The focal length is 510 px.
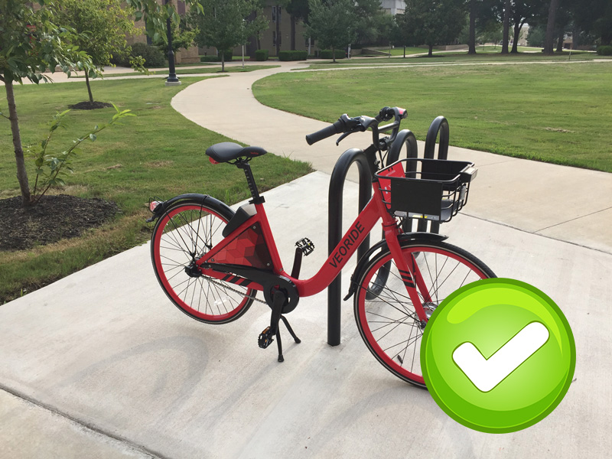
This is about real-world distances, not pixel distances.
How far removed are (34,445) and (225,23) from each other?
119ft

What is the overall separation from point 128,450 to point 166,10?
358 centimetres

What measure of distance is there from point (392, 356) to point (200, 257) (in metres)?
1.31

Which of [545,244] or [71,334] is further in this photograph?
[545,244]

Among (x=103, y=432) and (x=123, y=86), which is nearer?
(x=103, y=432)

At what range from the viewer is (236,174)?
6.79 metres

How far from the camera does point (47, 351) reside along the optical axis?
3.00m

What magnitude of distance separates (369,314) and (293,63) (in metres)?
45.0

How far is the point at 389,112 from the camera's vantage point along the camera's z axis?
2.80m

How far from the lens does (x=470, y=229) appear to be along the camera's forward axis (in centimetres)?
472

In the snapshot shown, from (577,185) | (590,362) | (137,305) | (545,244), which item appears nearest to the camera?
(590,362)

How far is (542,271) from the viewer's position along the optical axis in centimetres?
388

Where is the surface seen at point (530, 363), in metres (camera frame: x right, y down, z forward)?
(0.73, 0.43, 1.66)

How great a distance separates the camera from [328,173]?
22.1 ft

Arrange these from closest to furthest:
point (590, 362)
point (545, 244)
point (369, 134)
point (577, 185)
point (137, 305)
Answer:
point (590, 362) < point (137, 305) < point (545, 244) < point (577, 185) < point (369, 134)

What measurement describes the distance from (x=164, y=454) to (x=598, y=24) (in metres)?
61.0

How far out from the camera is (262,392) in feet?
8.70

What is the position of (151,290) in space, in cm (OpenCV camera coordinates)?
(-113, 44, 374)

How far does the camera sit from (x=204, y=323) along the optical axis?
3365 mm

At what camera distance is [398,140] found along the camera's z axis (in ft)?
11.0

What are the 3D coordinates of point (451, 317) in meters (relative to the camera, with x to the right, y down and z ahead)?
(0.52, 0.31, 1.82)

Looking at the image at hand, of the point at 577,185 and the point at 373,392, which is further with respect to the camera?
the point at 577,185

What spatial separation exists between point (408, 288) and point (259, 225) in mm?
884
